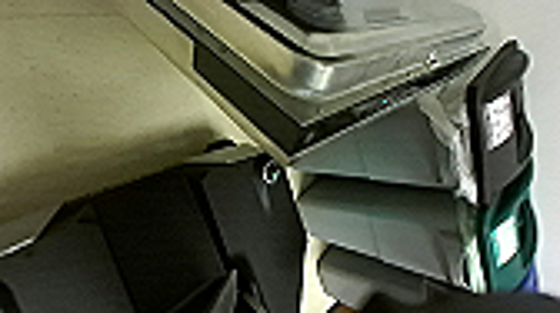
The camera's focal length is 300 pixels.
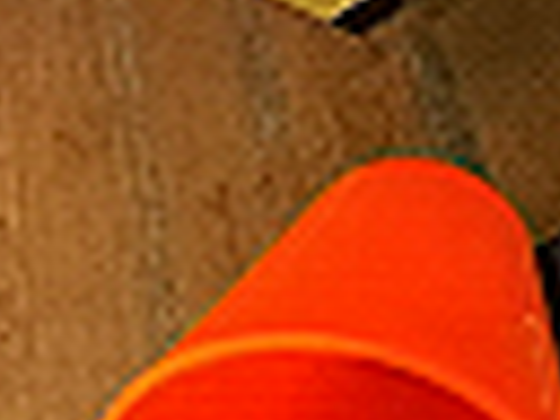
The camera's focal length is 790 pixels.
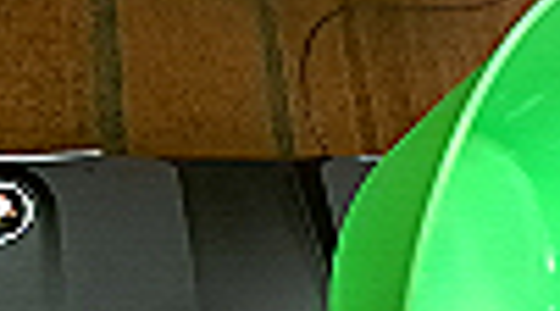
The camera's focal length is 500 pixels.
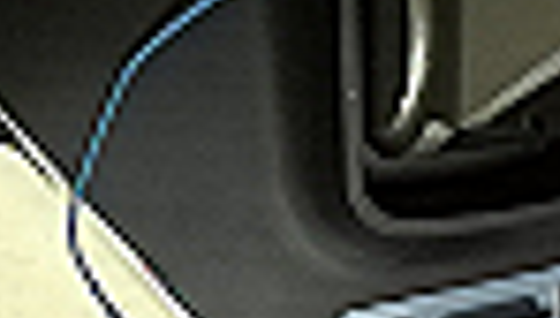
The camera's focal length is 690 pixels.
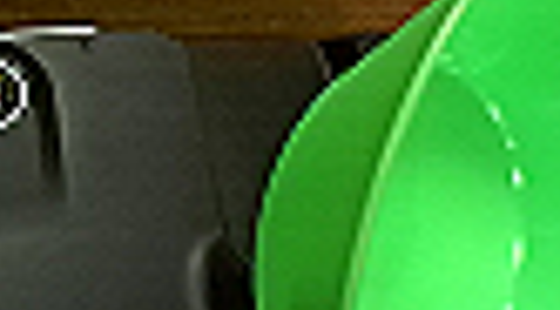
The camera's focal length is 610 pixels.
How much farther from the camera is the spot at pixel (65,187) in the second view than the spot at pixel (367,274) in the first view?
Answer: 537mm
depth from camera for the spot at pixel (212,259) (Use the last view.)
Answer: Around 493mm
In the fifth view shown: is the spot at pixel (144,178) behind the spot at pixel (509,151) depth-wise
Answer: Yep
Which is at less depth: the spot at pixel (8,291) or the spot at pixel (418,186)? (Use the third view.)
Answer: The spot at pixel (418,186)
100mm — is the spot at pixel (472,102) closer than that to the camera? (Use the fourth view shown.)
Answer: Nope
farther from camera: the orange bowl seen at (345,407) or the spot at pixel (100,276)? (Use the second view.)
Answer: The spot at pixel (100,276)
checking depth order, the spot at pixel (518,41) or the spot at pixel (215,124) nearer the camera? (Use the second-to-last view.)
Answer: The spot at pixel (518,41)
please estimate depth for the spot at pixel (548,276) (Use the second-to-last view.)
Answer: Around 461mm
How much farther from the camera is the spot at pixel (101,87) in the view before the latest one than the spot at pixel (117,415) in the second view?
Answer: 232mm
